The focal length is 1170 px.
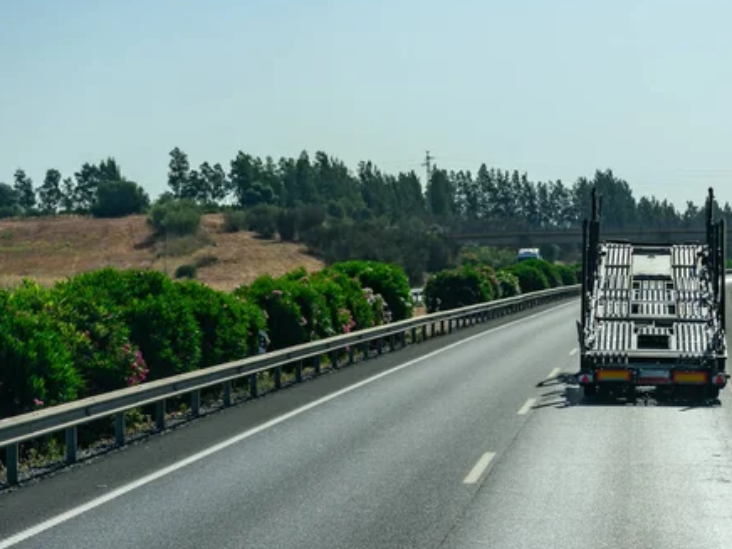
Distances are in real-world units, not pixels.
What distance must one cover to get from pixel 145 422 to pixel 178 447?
3468 millimetres

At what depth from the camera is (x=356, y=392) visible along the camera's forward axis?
20.7m

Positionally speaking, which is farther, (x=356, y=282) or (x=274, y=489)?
(x=356, y=282)

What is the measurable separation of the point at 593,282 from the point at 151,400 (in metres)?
8.94

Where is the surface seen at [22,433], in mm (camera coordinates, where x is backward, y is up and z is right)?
(-12117, -1638, -3519)

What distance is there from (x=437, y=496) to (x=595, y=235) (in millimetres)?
10599

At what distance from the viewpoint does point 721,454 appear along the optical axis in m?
13.5

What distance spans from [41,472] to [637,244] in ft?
43.0

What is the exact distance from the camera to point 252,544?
29.5 feet

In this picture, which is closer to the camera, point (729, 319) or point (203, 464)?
point (203, 464)

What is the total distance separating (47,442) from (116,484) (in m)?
3.34

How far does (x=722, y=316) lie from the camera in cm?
1968

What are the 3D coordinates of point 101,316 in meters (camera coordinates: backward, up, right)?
(-17.25, -0.62, -3.86)

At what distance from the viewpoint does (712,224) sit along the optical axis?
825 inches

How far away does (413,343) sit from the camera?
3501 centimetres

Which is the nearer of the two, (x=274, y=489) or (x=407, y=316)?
(x=274, y=489)

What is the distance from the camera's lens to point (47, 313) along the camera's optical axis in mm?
16571

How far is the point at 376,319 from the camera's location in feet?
115

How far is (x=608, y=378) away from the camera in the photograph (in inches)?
728

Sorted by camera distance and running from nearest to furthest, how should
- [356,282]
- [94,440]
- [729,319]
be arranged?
[94,440]
[356,282]
[729,319]

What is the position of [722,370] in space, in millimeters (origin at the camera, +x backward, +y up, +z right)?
(-18836, -1563, 5827)

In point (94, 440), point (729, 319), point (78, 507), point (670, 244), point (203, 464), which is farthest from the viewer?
point (729, 319)

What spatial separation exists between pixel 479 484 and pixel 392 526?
2113mm
